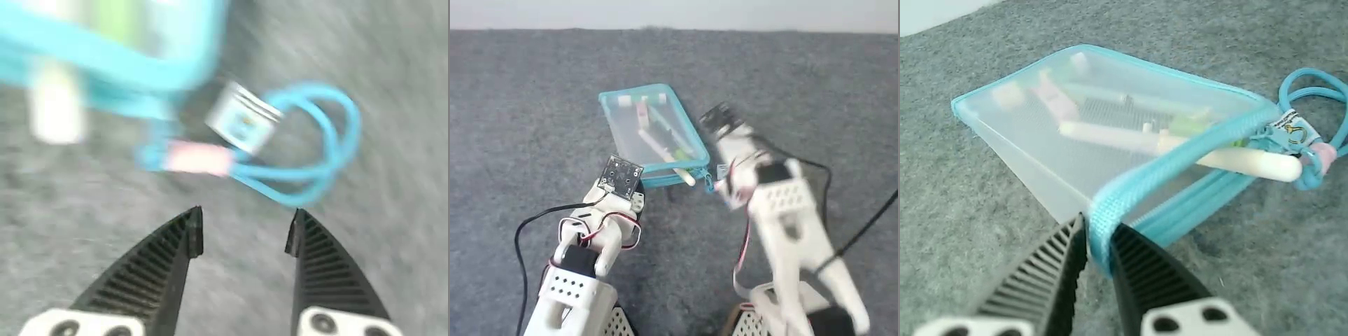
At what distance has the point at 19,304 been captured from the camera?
0.576ft

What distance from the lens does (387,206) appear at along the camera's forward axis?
0.198 metres

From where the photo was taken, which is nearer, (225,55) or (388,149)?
(225,55)

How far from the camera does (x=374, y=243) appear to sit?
0.656 feet

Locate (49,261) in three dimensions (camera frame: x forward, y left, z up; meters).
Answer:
(0.175, 0.101, -0.052)

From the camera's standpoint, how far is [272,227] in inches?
7.51

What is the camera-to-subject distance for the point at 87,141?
170 mm

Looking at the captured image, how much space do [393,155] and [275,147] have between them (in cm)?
7.4

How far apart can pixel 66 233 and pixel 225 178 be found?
9.2cm

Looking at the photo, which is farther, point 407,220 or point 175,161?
point 407,220

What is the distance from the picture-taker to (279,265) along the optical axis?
0.194 meters

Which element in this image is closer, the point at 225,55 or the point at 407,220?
the point at 225,55

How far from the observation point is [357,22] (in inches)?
7.09

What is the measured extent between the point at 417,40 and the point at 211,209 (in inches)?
6.17

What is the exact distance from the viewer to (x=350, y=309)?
80 millimetres

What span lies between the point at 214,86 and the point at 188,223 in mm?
84

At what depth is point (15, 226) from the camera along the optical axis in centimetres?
17.0

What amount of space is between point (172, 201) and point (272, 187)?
2.32 inches

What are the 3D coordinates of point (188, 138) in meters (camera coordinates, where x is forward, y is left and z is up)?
(0.177, 0.024, 0.017)

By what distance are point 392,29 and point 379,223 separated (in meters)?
0.116

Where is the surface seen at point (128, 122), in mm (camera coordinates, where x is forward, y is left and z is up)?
(172, 55, 25)
